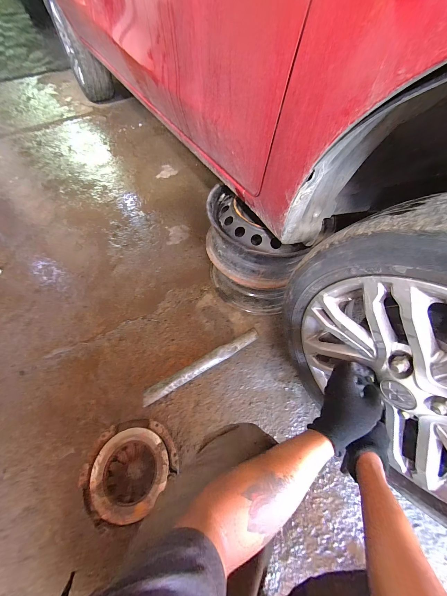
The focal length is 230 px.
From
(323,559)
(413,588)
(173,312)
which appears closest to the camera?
(413,588)

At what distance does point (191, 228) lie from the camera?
109.8 centimetres

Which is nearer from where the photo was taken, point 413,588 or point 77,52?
point 413,588

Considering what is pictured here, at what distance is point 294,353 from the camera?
59.6 centimetres

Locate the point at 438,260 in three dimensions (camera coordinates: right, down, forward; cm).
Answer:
(23.7, -4.1, 25.4)

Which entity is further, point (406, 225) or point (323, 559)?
point (323, 559)

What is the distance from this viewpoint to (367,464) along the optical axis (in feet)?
1.246

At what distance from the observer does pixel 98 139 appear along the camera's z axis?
1454 mm

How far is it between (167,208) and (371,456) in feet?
3.855

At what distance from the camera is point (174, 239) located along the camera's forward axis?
1.060m

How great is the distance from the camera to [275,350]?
31.53 inches

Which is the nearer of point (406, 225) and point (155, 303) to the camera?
point (406, 225)

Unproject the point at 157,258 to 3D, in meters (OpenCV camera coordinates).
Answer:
(-0.287, -0.172, 1.002)

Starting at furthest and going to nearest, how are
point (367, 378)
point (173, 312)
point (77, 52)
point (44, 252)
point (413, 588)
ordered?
point (77, 52) → point (44, 252) → point (173, 312) → point (367, 378) → point (413, 588)

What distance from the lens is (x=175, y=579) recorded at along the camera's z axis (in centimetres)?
17.9

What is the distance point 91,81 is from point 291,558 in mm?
2452

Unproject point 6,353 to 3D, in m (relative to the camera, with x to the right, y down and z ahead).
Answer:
(-0.764, 0.196, 0.814)

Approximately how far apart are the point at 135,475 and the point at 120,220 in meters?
1.017

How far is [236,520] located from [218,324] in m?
0.610

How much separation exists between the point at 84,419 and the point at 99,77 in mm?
2022

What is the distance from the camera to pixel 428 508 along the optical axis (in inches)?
16.28

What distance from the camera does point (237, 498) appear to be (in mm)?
279

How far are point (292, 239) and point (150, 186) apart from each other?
102.3 centimetres
